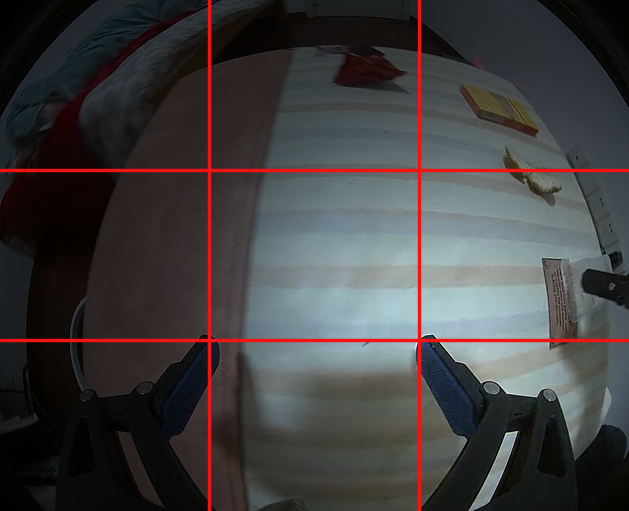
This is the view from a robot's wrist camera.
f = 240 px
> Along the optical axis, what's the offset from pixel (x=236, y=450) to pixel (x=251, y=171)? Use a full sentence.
Relative to the camera, pixel (x=251, y=171) is deeper than pixel (x=236, y=450) by 5.4 cm.
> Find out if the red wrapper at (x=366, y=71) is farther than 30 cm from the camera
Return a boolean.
false
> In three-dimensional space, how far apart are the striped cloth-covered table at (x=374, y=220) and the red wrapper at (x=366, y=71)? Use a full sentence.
The straight-line distance between the striped cloth-covered table at (x=374, y=220) and the red wrapper at (x=366, y=71) is 15.8 cm.
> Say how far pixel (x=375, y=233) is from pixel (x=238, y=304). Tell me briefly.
Pixel (x=375, y=233) and pixel (x=238, y=304) are 9.3 cm apart.
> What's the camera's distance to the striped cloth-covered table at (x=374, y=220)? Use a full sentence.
The depth of the striped cloth-covered table at (x=374, y=220) is 14.5 cm.
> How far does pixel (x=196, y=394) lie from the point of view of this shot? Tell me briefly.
The distance from the camera to pixel (x=196, y=394) is 8.0 cm.
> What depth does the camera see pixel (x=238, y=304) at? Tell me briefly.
Pixel (x=238, y=304) is at a depth of 13.7 cm.
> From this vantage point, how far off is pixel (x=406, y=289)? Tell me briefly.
Along the camera's viewing axis, pixel (x=406, y=289) is 13.2 cm out.
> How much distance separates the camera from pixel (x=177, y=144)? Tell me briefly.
The picture puts pixel (x=177, y=144) at a depth of 18.7 cm.
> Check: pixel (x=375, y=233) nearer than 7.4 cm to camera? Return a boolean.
false
